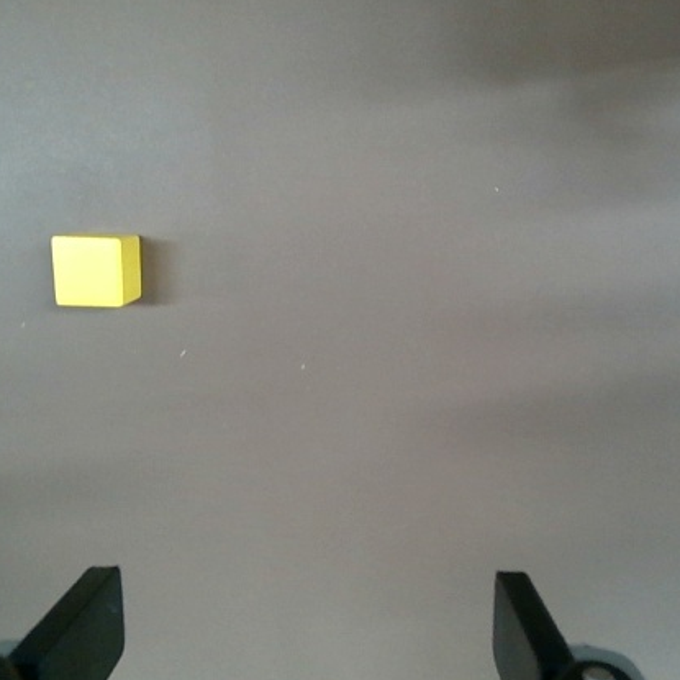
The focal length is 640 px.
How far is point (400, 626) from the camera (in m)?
0.59
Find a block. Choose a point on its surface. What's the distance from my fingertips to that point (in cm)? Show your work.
Where the fingertips would meet: at (314, 587), depth ≈ 16.4 cm
Block: at (94, 271), depth ≈ 45.7 cm
Forward = object depth - fingertip depth = 45.7 - 16.4 = 29.3 cm
Right of the fingertips ≈ -17.9 cm
Down from the fingertips ≈ -12.1 cm
Straight-line distance = √(forward² + right² + down²) = √(29.3² + (-17.9)² + (-12.1)²) = 36.4 cm
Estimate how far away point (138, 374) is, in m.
0.53
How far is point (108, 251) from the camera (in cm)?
45.4
